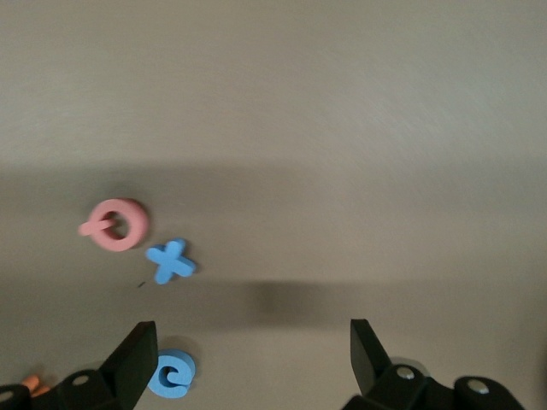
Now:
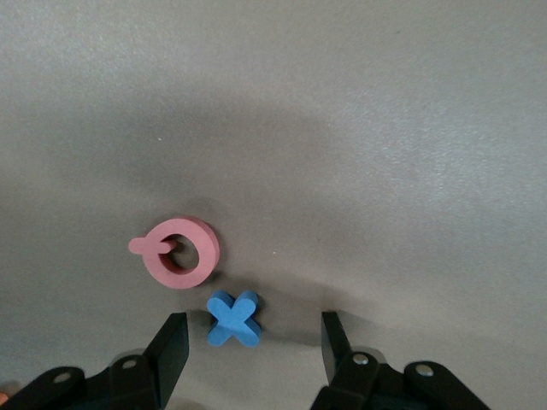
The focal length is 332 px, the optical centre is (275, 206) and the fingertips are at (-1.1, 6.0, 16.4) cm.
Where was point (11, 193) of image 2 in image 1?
out of view
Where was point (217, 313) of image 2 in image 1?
[156, 258]
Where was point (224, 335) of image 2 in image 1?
[167, 273]
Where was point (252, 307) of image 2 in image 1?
[180, 247]
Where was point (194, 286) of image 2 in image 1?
[133, 245]
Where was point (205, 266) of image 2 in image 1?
[139, 229]
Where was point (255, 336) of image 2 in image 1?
[189, 267]
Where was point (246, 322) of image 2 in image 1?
[179, 259]
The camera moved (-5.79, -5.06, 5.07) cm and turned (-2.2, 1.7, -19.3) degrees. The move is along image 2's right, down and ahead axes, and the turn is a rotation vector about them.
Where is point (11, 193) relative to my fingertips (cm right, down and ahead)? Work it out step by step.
Same point in image 1: out of view, so can't triangulate
Depth ~ 15.2 cm
Right of the camera = (x - centre x) * depth / focal length = (11 - 275) * 15.2 / 332 = -12.1 cm
Down from the camera = (y - centre y) * depth / focal length = (193 - 206) * 15.2 / 332 = -0.6 cm
From the fingertips = (right, down, depth) - fingertips = (-12.1, -0.6, 15.2) - (-1.1, 6.0, 16.4) = (-11.0, -6.6, -1.2) cm
Between the fingers? no
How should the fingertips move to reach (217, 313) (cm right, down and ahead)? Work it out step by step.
Same point in image 1: (156, 258)
Lens distortion: small
With the camera's turn undone = (156, 258) rotated by (2.2, -1.7, 19.3) degrees = (137, 202)
Parallax in y = 202 - 313 = -111 px
Pixels from centre = 202 - 206 = -4 px
Depth = (focal length * move down - pixels from centre * move ahead) / parallax = (332 * (-5.06) - (-4) * 5.07) / (-111) = (-1679.92 - (-20.28)) / (-111) = -1659.64 / (-111) = 15.0 cm
Right of the camera = (x - centre x) * depth / focal length = (217 - 275) * 15.0 / 332 = -2.6 cm
Down from the camera = (y - centre y) * depth / focal length = (313 - 206) * 15.0 / 332 = 4.8 cm
From the fingertips = (right, down, depth) - fingertips = (-2.6, 4.8, 15.0) - (-1.1, 6.0, 16.4) = (-1.5, -1.2, -1.4) cm
Between the fingers? maybe
